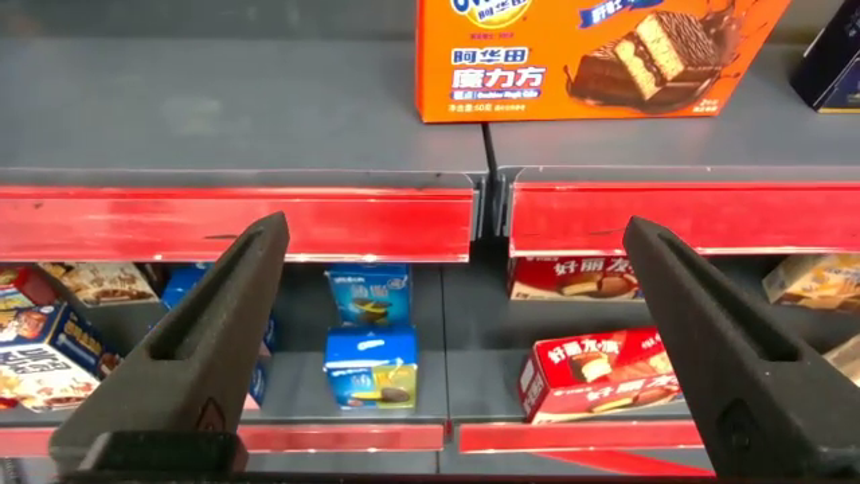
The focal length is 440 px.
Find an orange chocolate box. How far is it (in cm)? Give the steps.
Location: (590, 54)
Opposite edges: (415, 61), (751, 61)
Span in the image = 751 - 415 = 336 px
Real span ≈ 17.5 cm
Distance = focal length · real span / span in the image = 440 · 17.5 / 336 = 22.9 cm
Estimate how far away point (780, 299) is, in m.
0.611
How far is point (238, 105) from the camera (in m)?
0.260
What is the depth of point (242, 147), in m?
0.237
